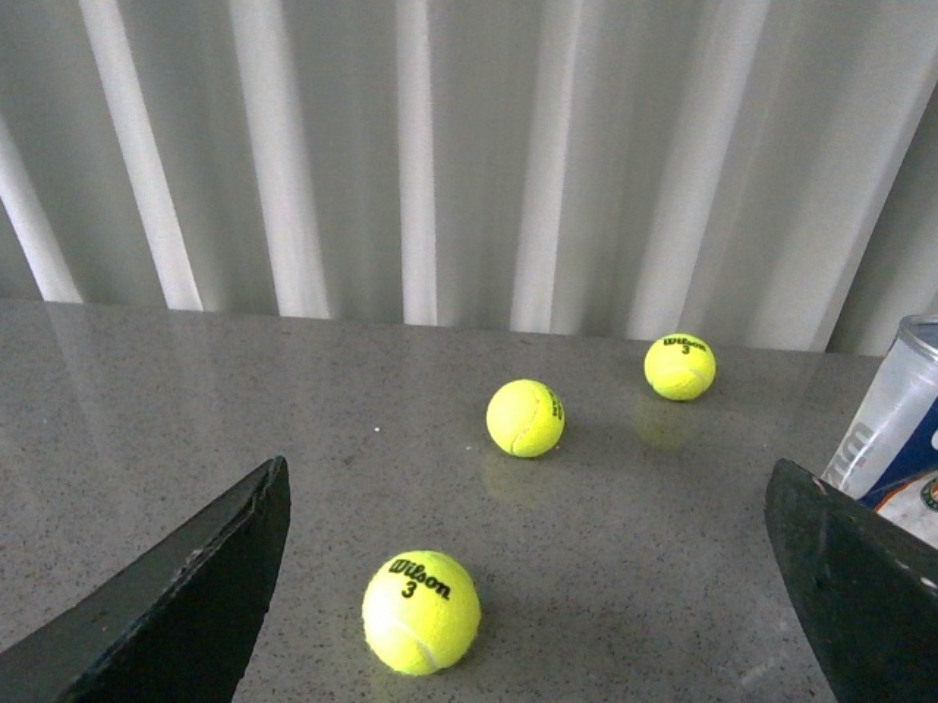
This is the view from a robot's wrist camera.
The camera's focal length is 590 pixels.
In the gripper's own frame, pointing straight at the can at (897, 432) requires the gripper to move down.
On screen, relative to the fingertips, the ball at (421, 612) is lower.
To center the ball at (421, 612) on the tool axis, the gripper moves 3.4 centimeters to the left and 20.6 centimeters down.
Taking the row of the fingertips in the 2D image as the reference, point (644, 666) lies below it.
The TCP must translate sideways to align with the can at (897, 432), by 22.8 centimeters to the right.
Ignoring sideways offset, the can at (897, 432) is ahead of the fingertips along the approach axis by 17.9 centimeters.
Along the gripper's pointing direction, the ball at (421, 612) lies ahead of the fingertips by 12.7 centimeters.
